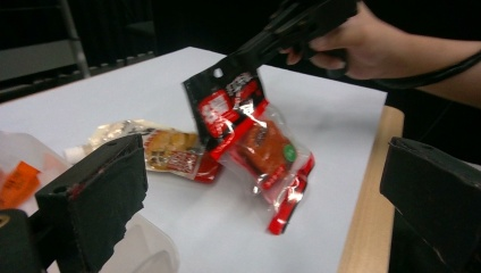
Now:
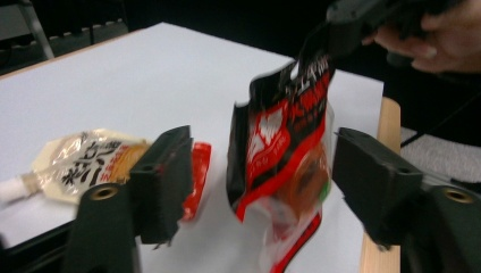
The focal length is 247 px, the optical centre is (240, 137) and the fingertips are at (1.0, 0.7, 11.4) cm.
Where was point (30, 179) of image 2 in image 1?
[87, 148]
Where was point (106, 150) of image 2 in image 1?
[143, 133]
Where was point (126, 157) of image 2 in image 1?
[159, 137]
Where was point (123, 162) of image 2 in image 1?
[157, 140]
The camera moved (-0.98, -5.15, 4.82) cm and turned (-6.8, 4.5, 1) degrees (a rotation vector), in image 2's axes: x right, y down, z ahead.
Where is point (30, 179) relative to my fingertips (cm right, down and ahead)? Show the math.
In image 1: (87, 148)
Lens distortion: small
With the camera's turn undone = (87, 148) rotated by (6.8, -4.5, -1) degrees = (58, 121)
Disparity in y = 121 - 179 = -58 px
Pixels from centre = 121 - 137 = -16 px
Depth = (focal length · move down - pixels from centre · move ahead) / disparity = (247 · (-5.15) - (-16) · 4.82) / (-58) = (-1272.05 - (-77.12)) / (-58) = -1194.93 / (-58) = 20.6 cm
Right of the camera ≈ -17.8 cm
Down from the camera ≈ 3.5 cm
Offset = (right, down, depth) - fingertips = (-17.8, 3.5, 20.6) - (1.0, 0.7, 11.4) = (-18.8, 2.8, 9.2) cm
Between the fingers? no
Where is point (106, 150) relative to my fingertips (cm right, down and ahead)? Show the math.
In image 1: (143, 133)
Lens distortion: small
With the camera's turn undone = (143, 133) rotated by (6.8, -4.5, -1) degrees = (119, 105)
Disparity in y = 105 - 150 = -45 px
Pixels from centre = 105 - 137 = -32 px
Depth = (focal length · move down - pixels from centre · move ahead) / disparity = (247 · (-5.15) - (-32) · 4.82) / (-45) = (-1272.05 - (-154.24)) / (-45) = -1117.81 / (-45) = 24.8 cm
Right of the camera ≈ -13.6 cm
Down from the camera ≈ 1.4 cm
Offset = (right, down, depth) - fingertips = (-13.6, 1.4, 24.8) - (1.0, 0.7, 11.4) = (-14.6, 0.7, 13.4) cm
Between the fingers? no
